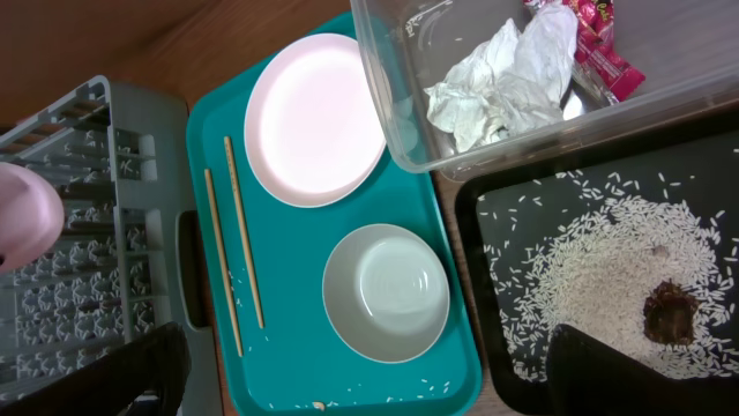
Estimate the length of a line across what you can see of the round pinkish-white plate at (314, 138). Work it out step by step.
Real size ≈ 18.3 cm
Edge pixels: (287, 47), (331, 203)
Apparent size = √((331 − 287)² + (203 − 47)²) = 162 px
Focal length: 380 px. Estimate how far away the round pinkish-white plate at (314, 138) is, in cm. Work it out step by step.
Distance = focal length × real size ÷ apparent size = 380 × 18.3 ÷ 162 = 42.9 cm
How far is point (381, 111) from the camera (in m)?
0.267
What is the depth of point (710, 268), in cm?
25.7
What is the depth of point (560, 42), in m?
0.274
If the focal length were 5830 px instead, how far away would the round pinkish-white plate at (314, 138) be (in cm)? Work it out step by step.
Distance = focal length × real size ÷ apparent size = 5830 × 18.3 ÷ 162 = 658.6 cm
